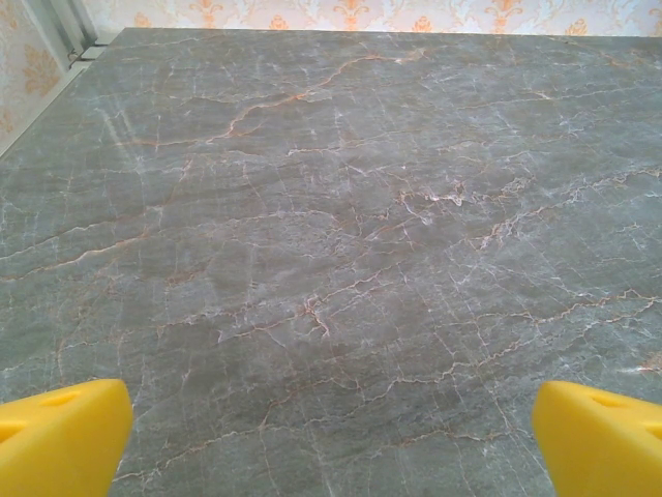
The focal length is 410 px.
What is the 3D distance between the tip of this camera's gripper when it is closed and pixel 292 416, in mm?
79

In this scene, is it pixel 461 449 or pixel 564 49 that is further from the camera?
pixel 564 49

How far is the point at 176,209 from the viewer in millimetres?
239

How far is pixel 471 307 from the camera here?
19.3 centimetres

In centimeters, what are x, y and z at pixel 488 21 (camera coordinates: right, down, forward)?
(15.2, -21.3, 37.7)

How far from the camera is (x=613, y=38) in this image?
353mm

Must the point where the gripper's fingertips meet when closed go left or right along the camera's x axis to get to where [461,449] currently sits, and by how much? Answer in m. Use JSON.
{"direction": "right", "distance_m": 0.051}

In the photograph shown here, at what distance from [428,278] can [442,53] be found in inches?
9.31

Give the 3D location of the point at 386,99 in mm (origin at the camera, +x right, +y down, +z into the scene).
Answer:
(45, -112, 305)

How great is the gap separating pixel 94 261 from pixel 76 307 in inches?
1.11

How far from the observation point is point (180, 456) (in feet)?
0.513

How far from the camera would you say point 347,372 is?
175 millimetres

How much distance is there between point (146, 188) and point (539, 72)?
309 millimetres

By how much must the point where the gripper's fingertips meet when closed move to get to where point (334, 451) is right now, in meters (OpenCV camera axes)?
(0.002, 0.043, 0.062)

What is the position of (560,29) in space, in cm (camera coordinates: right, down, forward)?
(21.5, -20.2, 37.0)

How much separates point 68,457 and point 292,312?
125mm

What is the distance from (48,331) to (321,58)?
0.940 feet

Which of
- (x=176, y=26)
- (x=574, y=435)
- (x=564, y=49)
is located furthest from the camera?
(x=176, y=26)

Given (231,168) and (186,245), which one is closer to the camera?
(186,245)

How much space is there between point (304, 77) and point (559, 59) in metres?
0.212

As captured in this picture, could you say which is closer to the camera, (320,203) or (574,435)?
(574,435)

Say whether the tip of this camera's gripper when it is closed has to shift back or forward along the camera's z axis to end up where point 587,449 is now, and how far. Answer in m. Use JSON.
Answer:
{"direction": "back", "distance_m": 0.017}

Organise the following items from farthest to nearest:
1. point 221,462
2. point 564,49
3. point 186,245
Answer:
point 564,49, point 186,245, point 221,462

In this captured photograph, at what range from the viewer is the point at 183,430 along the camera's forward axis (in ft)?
0.532

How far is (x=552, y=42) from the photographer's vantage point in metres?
0.353

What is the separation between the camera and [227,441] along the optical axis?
0.159 metres

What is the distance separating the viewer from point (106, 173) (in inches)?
10.33
